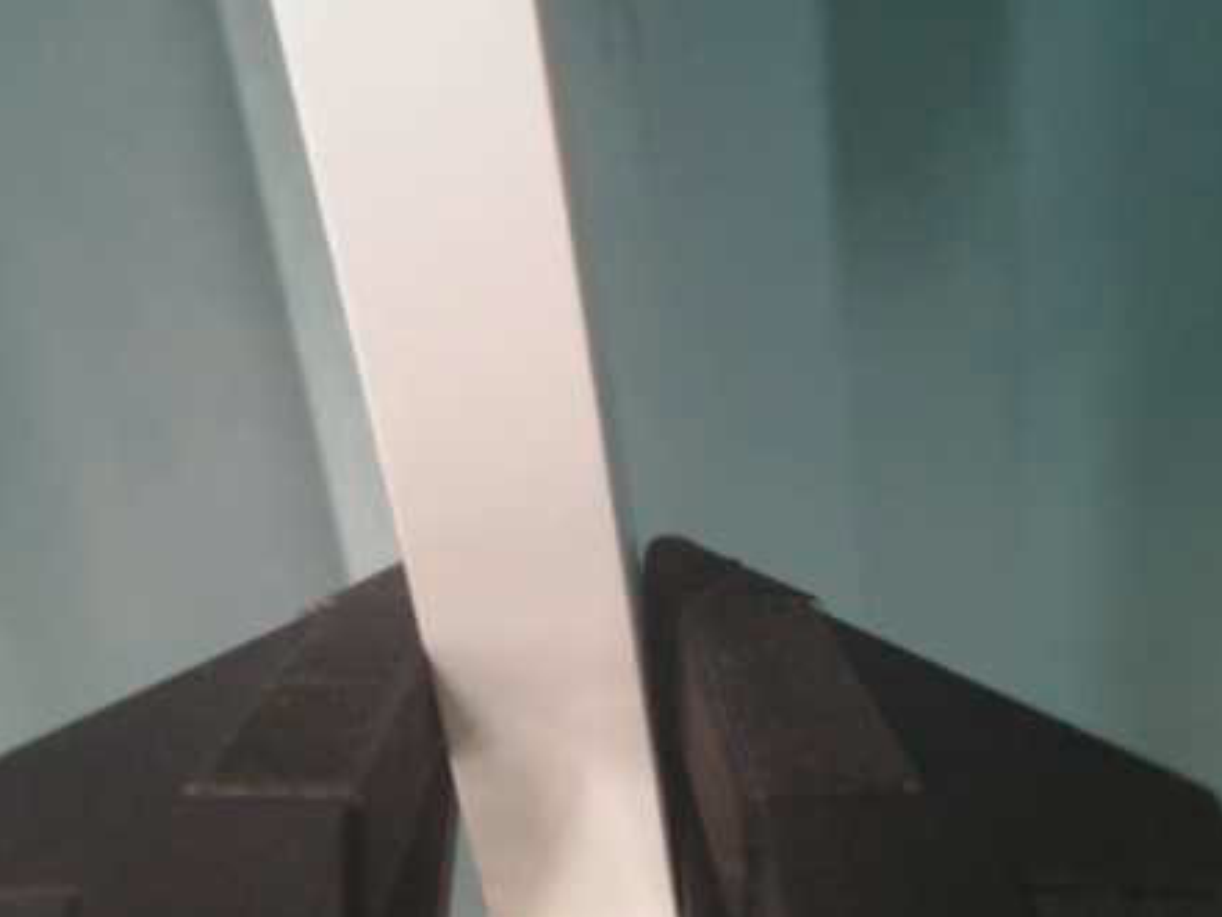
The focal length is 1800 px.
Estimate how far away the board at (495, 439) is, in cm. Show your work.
Physical size: about 1.4 cm
Edges: (380, 462), (600, 419)
Apparent size = sqrt((600 - 380)^2 + (462 - 419)^2) = 224 px
Depth = focal length * physical size / apparent size = 1800 * 1.4 / 224 = 11.2 cm
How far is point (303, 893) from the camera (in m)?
0.09
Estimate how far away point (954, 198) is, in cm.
32.3
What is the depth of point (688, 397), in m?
0.34
